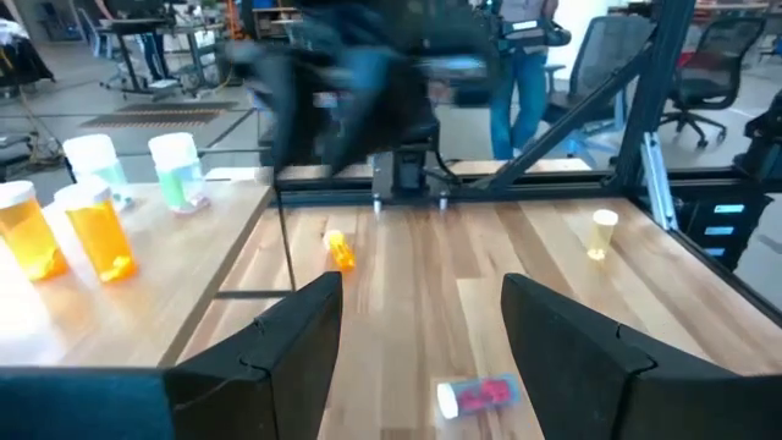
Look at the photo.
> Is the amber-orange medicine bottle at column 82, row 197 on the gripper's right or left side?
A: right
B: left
B: left
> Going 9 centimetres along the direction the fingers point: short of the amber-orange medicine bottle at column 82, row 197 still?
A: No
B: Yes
B: Yes
